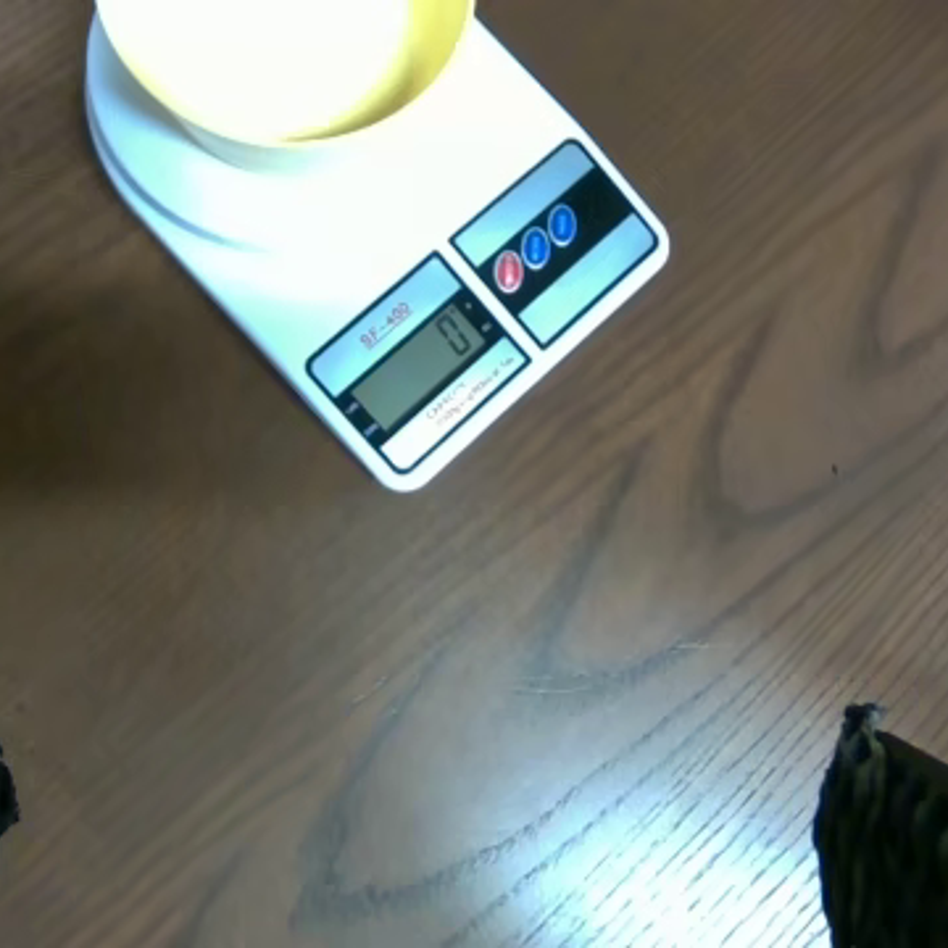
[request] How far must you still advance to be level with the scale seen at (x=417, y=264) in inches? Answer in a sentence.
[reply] For the fingertips to be even with the scale seen at (x=417, y=264), the arm must advance 9.9 in.
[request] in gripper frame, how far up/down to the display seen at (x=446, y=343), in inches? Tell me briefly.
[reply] Move 1.0 in down.
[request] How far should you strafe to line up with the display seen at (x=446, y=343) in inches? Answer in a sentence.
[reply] The lateral offset of the display seen at (x=446, y=343) from the gripper fingertips is 0.4 in right.
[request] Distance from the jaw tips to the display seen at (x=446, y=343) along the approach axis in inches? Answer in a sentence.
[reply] Moving straight along its axis, the tool tip reaches the level of the display seen at (x=446, y=343) after 9.4 in.
